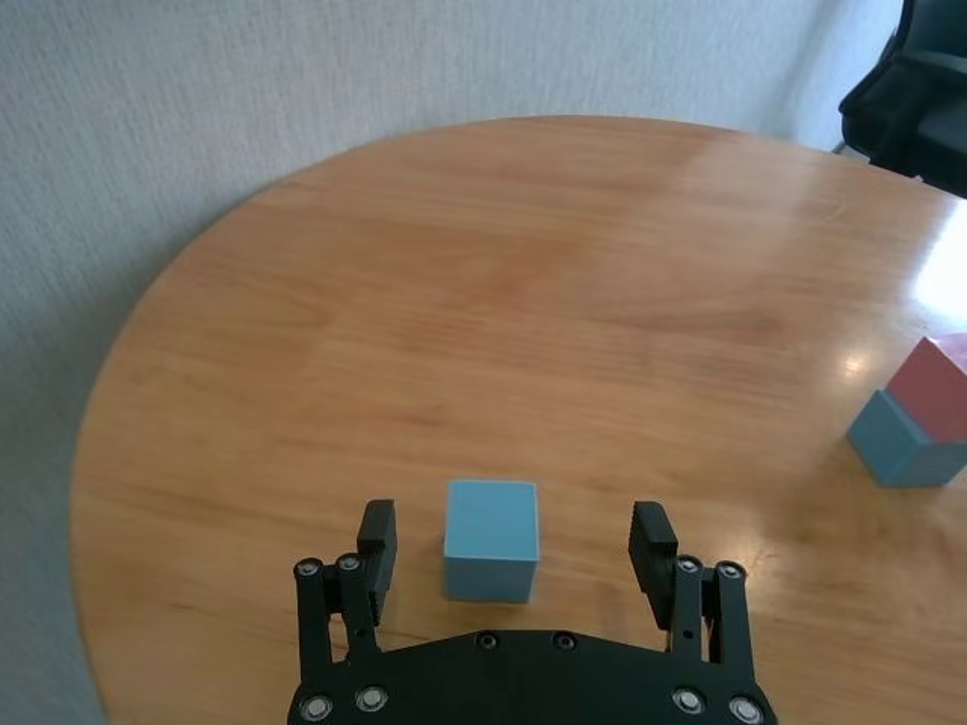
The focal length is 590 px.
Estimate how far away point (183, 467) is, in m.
0.246
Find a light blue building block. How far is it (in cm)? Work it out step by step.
Location: (491, 542)
Endpoints: (491, 481), (491, 600)
Span in pixels = 600 − 481 = 119 px
Actual span ≈ 4.1 cm
Distance from the camera = focal length × actual span ÷ span in pixels = 590 × 4.1 ÷ 119 = 20.3 cm
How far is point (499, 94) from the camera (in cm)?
58.7
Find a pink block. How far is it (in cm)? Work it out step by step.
Location: (928, 384)
Endpoints: (926, 339), (926, 432)
Span in pixels = 432 − 339 = 93 px
Actual span ≈ 3.6 cm
Distance from the camera = focal length × actual span ÷ span in pixels = 590 × 3.6 ÷ 93 = 22.8 cm
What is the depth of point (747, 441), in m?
0.264
